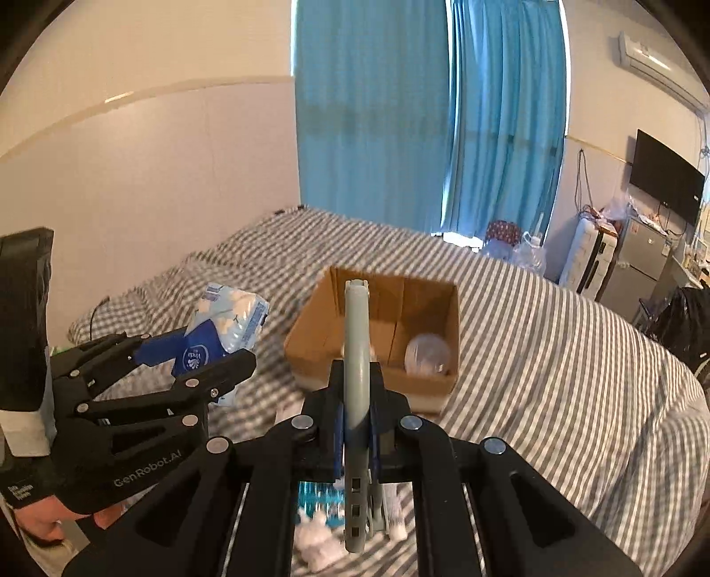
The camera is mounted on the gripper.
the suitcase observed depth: 125.2 centimetres
